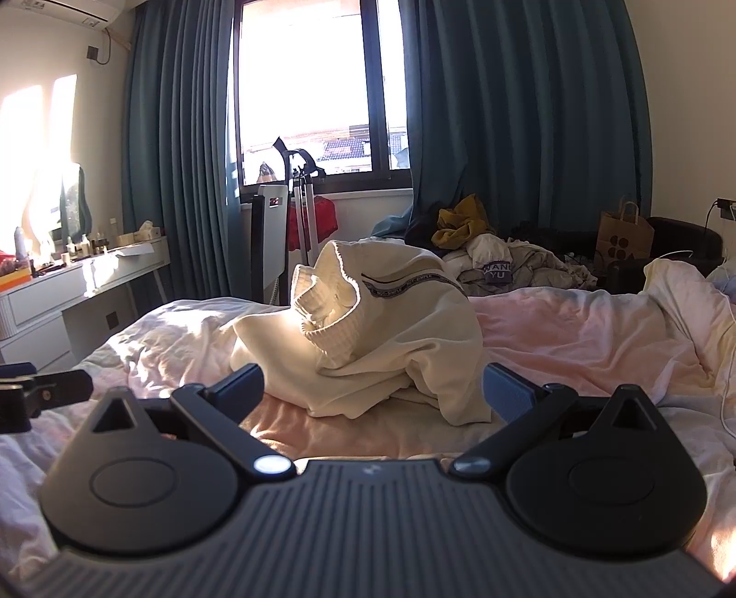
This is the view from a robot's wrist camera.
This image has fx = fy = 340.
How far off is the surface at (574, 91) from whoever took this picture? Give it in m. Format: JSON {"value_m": 1.320}
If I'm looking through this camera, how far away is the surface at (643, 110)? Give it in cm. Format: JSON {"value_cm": 125.1}
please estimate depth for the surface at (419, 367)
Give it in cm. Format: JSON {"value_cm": 38.7}
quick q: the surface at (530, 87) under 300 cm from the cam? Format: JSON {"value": true}
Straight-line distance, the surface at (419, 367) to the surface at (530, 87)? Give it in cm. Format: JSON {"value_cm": 161.8}
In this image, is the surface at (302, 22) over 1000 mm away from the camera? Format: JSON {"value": true}
